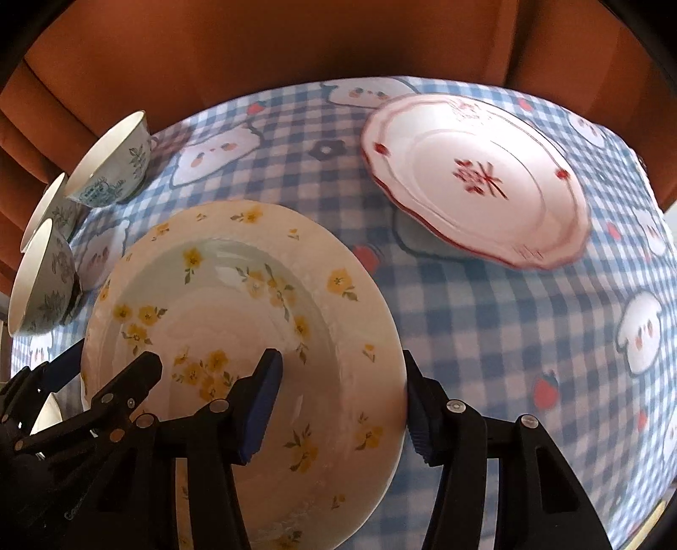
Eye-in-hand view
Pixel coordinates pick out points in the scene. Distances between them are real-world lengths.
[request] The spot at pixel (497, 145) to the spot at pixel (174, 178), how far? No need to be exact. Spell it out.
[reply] twelve inches
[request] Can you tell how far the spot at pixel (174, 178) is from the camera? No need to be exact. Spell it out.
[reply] eight inches
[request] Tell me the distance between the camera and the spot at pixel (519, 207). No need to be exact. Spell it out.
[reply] six inches
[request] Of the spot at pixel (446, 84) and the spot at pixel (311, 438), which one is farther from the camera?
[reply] the spot at pixel (446, 84)
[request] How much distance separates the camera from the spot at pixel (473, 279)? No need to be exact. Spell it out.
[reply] five inches
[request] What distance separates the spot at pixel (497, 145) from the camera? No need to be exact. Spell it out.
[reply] seven inches
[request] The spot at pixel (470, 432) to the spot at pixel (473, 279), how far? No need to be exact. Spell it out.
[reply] four inches
